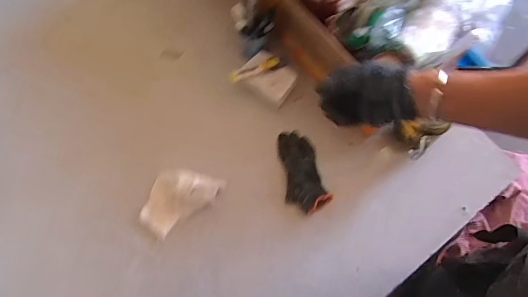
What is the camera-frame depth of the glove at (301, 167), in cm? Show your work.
Edge pixels: (281, 132), (314, 212)
True size across the view ≈ 18.0 cm
Size in the image = √((314 - 281)² + (212 - 132)²) = 87 px
Focal length ≈ 380 px
Depth = focal length · true size / size in the image = 380 · 18.0 / 87 = 78.6 cm
